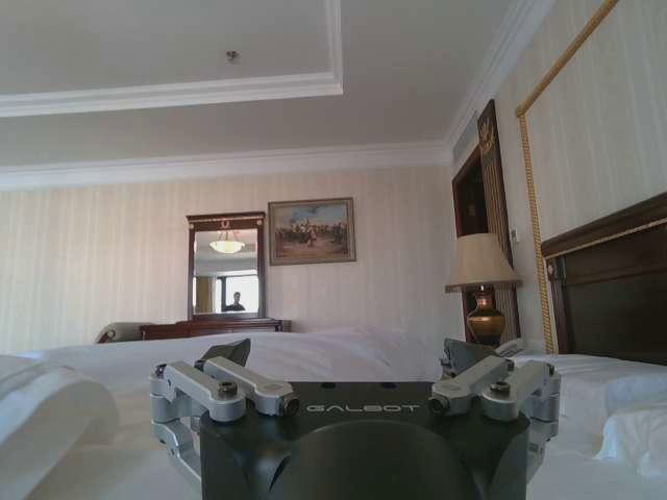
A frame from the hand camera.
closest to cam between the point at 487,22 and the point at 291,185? The point at 487,22
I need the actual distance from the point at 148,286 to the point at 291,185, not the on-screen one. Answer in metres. About 1.63 m
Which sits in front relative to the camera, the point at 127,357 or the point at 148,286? The point at 127,357
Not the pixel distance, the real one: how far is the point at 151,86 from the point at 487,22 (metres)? About 2.30 m
